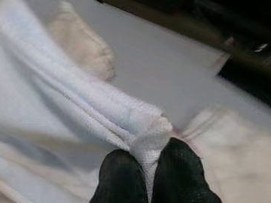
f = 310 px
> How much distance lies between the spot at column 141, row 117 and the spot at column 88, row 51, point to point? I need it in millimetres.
351
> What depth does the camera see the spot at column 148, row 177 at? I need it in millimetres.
77
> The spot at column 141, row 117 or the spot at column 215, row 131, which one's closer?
spot at column 141, row 117
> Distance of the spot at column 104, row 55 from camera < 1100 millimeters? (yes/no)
yes
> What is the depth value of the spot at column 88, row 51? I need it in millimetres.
422
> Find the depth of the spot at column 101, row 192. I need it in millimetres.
70
